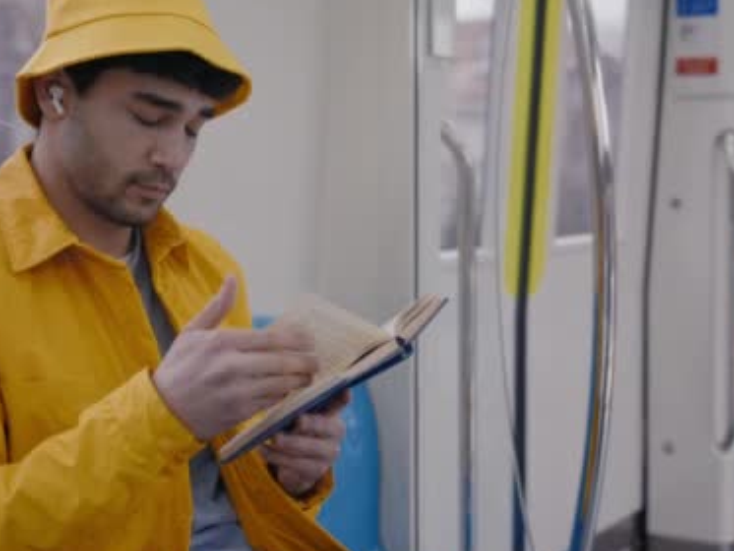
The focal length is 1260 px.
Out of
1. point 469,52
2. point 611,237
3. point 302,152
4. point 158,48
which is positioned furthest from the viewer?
point 469,52

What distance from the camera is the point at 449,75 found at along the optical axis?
276 cm

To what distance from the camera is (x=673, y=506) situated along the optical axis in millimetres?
4421

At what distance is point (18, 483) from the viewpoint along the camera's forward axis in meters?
1.41

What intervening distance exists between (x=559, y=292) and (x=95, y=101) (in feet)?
8.38

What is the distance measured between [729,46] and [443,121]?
178cm

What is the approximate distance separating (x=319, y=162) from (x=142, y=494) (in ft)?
4.63

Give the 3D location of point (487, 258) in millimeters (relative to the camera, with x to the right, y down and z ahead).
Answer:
(349, -49, 3665)

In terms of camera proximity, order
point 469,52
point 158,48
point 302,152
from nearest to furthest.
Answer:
point 158,48
point 302,152
point 469,52

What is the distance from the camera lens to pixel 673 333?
14.3ft

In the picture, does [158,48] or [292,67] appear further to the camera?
[292,67]

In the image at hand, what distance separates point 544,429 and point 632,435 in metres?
0.57

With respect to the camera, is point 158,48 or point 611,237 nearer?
point 158,48

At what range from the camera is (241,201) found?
110 inches

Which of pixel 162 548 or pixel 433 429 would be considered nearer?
pixel 162 548

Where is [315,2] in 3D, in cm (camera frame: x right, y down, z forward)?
(-12, -63, 290)

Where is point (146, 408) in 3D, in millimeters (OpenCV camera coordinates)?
(-244, 147, 1404)

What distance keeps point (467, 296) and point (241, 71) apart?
1.21 m

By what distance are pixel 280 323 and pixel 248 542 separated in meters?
0.55

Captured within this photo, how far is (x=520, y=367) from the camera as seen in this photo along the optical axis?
2.96m

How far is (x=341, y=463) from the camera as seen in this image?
2533 millimetres

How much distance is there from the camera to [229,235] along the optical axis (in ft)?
9.12

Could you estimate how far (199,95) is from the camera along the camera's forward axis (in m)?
1.75
